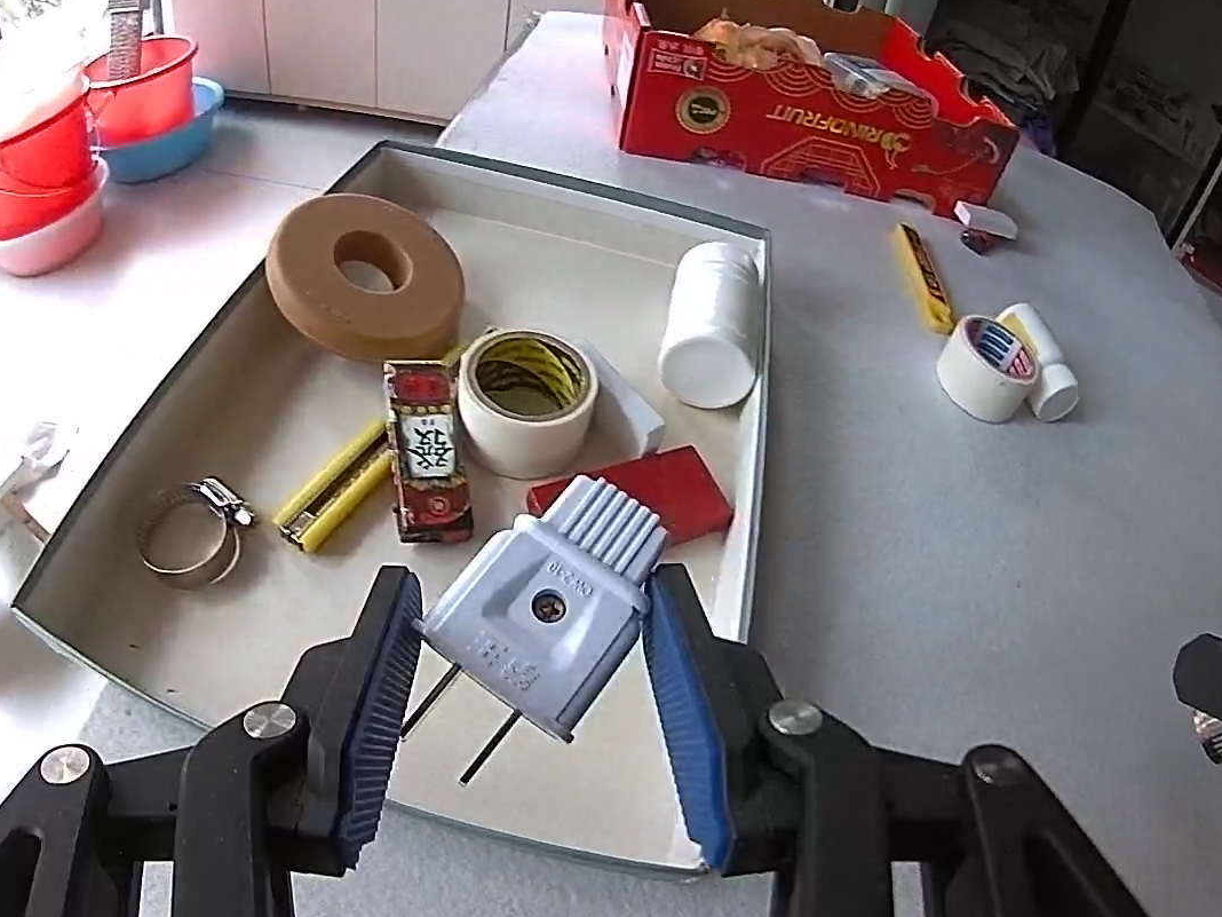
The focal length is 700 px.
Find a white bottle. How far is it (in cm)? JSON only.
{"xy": [711, 322], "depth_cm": 26.4}
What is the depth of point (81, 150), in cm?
106.0
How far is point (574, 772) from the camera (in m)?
0.187
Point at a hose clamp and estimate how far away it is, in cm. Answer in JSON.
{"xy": [190, 539], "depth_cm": 21.9}
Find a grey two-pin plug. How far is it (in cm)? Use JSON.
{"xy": [542, 619], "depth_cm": 11.1}
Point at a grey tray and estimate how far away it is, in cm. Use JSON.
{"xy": [748, 545], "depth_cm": 20.9}
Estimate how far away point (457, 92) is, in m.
1.366
